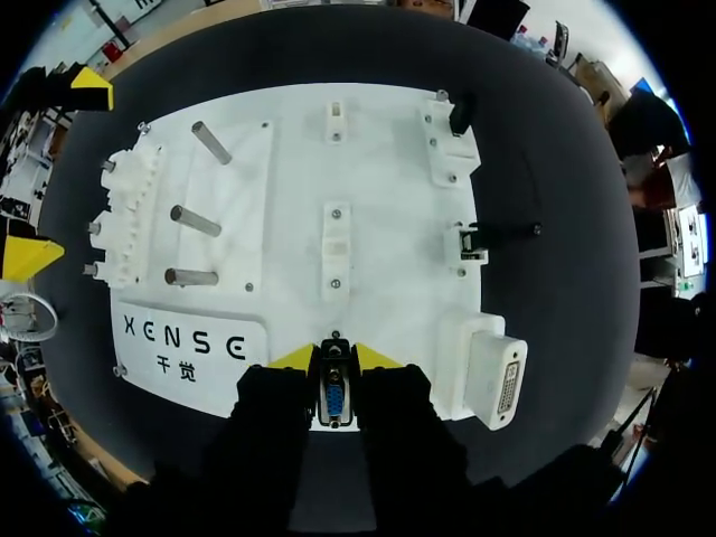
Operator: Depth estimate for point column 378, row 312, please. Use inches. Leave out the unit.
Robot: 5.3
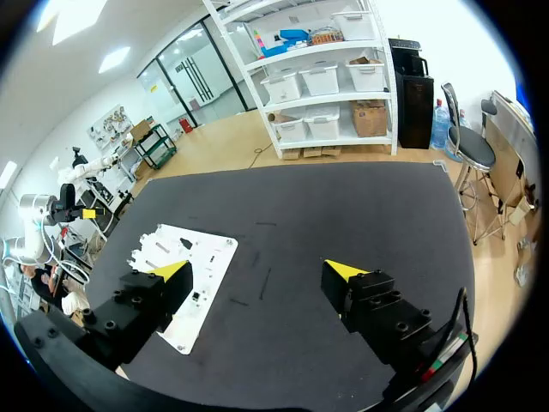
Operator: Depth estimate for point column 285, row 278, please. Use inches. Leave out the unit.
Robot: 10.6
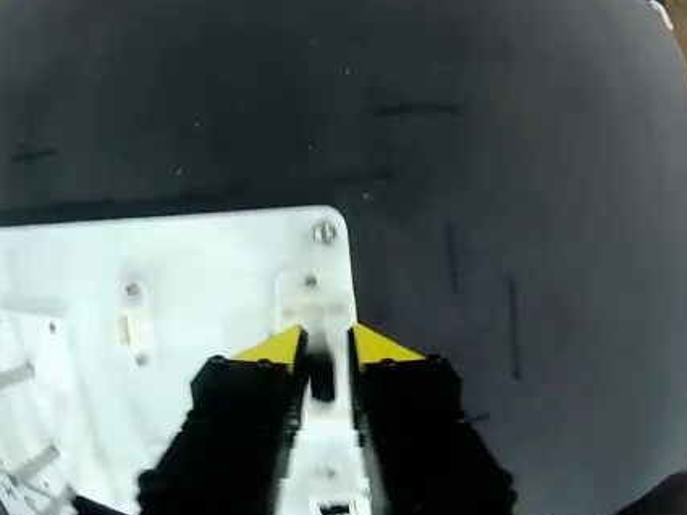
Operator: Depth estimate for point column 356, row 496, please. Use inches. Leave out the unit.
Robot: 5.4
